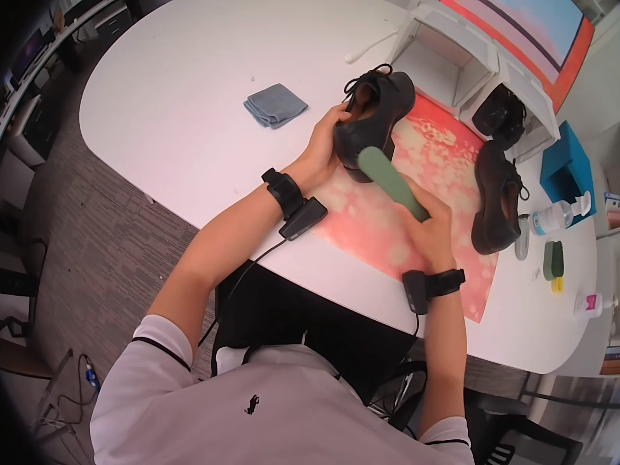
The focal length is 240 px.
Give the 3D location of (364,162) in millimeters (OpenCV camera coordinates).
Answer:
(66, -87, 280)

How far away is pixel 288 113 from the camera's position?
15.85 inches

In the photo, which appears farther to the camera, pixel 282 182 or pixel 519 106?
pixel 519 106

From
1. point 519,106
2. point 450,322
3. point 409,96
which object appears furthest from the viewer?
point 519,106

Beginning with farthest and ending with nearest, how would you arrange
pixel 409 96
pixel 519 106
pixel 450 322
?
pixel 519 106, pixel 409 96, pixel 450 322

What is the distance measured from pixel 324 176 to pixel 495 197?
1.071 feet

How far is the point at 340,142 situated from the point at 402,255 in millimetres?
203

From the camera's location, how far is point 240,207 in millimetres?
307

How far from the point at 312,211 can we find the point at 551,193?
0.74 metres

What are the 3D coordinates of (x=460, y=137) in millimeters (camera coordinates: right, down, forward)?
(354, -230, 451)

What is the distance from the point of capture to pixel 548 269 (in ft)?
1.23

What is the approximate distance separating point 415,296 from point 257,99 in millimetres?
445

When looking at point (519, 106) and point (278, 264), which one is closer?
point (278, 264)

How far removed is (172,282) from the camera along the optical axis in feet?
0.82

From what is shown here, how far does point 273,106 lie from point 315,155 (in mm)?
173

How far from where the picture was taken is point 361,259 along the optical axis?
0.36 m

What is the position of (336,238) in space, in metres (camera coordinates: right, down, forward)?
(0.041, 0.009, 0.365)

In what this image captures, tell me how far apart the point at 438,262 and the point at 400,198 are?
114mm

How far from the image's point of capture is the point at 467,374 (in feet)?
3.00

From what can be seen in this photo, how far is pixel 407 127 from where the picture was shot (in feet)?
1.42

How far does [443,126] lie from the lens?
0.45 metres

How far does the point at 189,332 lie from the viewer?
0.719 feet

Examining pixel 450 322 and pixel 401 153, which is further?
pixel 401 153
